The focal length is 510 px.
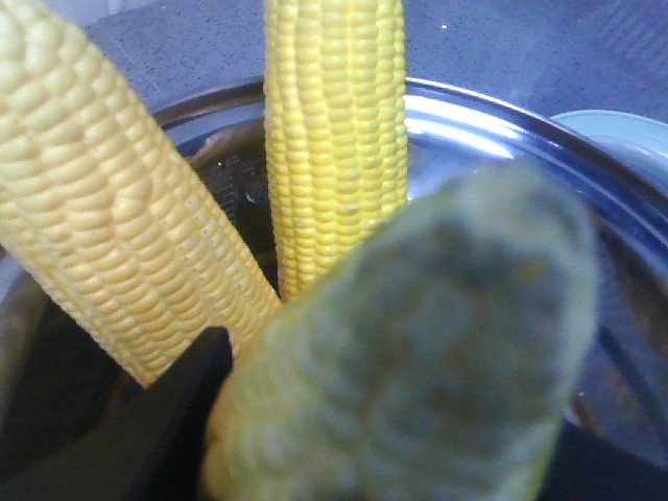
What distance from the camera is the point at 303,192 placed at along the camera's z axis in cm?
14.8

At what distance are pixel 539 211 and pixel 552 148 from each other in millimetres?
179

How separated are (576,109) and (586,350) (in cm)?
30.2

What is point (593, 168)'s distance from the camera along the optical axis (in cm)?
21.3

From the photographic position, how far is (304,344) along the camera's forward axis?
6.3 centimetres

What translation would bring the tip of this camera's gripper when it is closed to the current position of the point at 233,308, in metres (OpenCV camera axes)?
(-0.023, -0.009, 0.013)

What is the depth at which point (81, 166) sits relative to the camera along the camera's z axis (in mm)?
101

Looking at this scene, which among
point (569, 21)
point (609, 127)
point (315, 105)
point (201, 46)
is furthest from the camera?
point (569, 21)

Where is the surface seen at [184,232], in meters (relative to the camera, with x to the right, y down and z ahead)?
(-0.031, 0.001, 0.118)

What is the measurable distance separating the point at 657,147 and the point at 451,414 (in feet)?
1.330

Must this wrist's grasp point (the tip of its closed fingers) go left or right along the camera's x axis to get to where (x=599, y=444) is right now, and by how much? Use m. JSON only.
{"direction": "right", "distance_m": 0.038}

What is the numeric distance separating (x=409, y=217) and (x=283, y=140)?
9.4cm

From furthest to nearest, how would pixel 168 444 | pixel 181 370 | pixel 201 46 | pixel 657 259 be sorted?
pixel 201 46 > pixel 657 259 > pixel 181 370 > pixel 168 444

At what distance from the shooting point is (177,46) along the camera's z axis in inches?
16.60

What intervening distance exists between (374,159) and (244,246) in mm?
44

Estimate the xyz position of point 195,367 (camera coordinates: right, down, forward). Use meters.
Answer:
(-0.023, 0.025, 0.093)

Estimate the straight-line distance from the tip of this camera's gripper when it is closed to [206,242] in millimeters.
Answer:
39

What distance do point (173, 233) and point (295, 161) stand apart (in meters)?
0.044

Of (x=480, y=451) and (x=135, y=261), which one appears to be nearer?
(x=480, y=451)

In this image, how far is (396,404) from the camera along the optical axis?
0.071 m

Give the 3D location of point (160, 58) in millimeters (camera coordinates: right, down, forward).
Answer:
(-128, -134, 409)

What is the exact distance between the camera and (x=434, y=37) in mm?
478

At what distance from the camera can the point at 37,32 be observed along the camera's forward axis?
0.304ft

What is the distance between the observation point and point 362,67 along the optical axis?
0.442ft

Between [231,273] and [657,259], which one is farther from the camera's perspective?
[657,259]

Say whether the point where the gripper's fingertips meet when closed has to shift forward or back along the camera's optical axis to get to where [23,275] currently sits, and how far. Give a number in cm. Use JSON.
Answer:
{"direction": "forward", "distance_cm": 2.1}

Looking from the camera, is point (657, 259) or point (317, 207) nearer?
point (317, 207)
